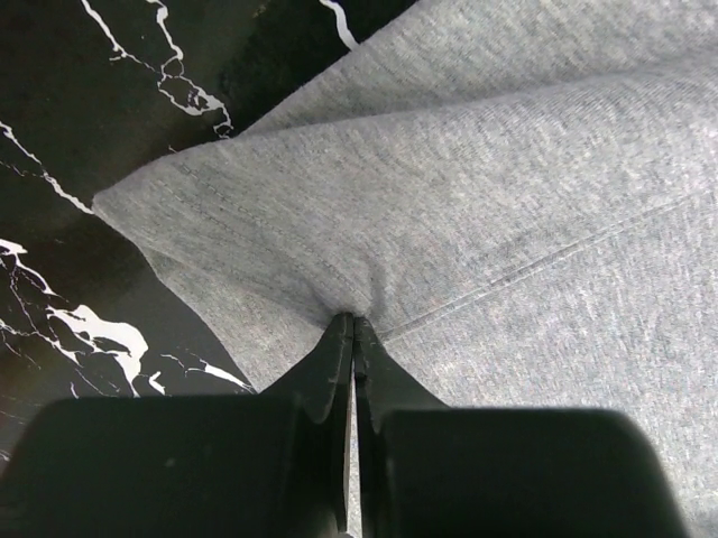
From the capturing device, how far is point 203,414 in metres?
0.033

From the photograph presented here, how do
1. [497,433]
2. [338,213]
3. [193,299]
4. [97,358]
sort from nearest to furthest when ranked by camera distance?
[497,433] < [338,213] < [193,299] < [97,358]

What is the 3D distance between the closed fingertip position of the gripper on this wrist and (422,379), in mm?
34

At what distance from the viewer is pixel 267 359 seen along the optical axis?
0.535 ft

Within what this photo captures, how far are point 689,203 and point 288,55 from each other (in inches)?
4.41

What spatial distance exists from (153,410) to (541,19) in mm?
109

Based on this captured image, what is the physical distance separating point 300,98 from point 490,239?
0.063 m

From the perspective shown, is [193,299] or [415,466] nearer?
[415,466]

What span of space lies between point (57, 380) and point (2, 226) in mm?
77

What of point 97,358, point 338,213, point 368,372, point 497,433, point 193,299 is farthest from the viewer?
point 97,358

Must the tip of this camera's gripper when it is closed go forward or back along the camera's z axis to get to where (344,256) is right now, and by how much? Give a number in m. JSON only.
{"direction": "back", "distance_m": 0.022}

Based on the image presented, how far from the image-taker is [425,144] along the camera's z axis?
0.339 ft

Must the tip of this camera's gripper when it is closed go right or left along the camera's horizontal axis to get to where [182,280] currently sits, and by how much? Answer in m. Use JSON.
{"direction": "left", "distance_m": 0.057}

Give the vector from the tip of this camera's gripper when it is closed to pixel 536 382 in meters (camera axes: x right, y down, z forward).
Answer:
(0.066, 0.020, 0.008)

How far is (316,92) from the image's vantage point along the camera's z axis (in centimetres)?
10.9

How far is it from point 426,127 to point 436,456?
3.32 inches

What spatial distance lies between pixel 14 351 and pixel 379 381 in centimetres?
17.9

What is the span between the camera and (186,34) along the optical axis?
11.1 cm

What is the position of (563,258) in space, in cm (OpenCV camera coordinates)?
(6.0, -0.4, 12.9)

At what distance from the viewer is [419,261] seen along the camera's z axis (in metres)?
0.128

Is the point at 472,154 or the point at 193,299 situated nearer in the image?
the point at 472,154

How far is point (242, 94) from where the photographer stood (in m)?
0.117

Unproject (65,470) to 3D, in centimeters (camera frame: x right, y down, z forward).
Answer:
(-2.1, 1.4, 3.0)

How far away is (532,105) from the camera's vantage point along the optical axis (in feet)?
0.323

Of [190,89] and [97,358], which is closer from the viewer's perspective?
[190,89]

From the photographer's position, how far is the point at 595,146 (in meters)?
0.100

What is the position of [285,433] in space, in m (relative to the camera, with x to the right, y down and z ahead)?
(-0.007, 0.014, 0.038)
